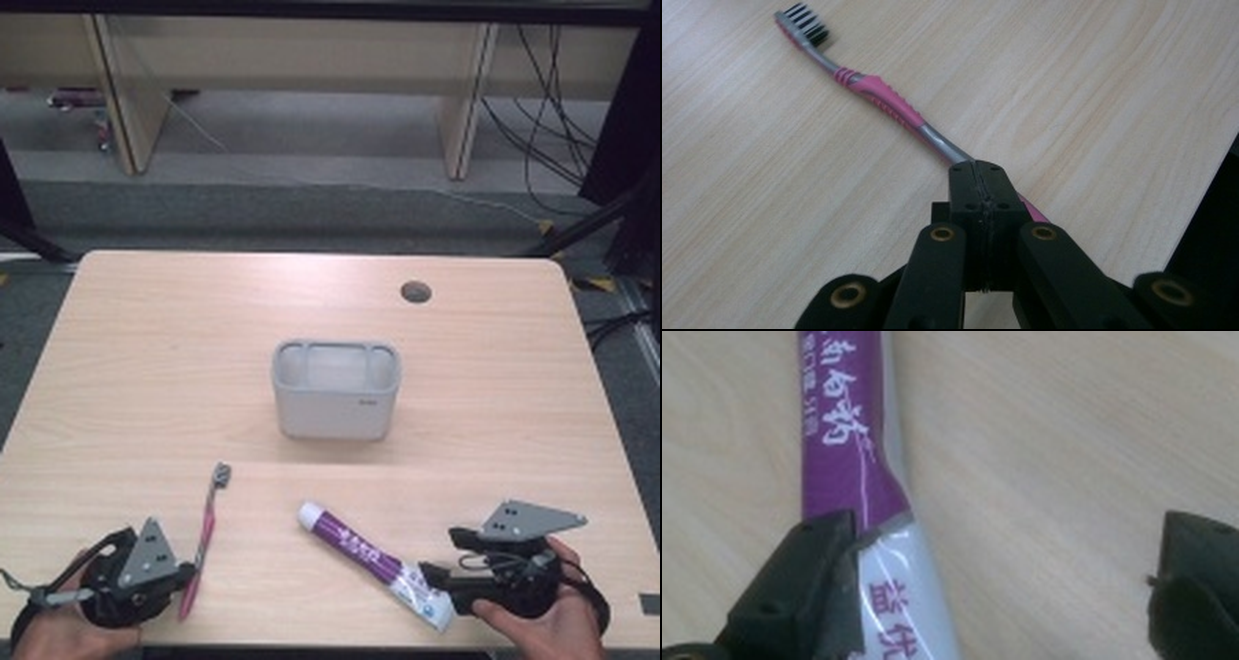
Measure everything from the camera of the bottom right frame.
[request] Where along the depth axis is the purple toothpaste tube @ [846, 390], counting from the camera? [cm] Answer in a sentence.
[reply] The estimated depth of the purple toothpaste tube @ [846, 390] from the camera is 15.9 cm.
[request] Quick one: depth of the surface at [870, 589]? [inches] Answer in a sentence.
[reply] The surface at [870, 589] has a depth from the camera of 5.3 in.
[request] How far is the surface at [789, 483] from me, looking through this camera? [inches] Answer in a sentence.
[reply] The surface at [789, 483] has a depth from the camera of 7.3 in.
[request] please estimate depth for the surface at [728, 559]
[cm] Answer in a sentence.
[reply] The surface at [728, 559] is at a depth of 17.3 cm.
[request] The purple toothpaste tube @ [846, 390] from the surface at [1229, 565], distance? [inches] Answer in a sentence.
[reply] Measured in 3D, the distance from the purple toothpaste tube @ [846, 390] to the surface at [1229, 565] is 4.3 in.
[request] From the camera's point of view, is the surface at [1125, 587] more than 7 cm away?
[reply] yes
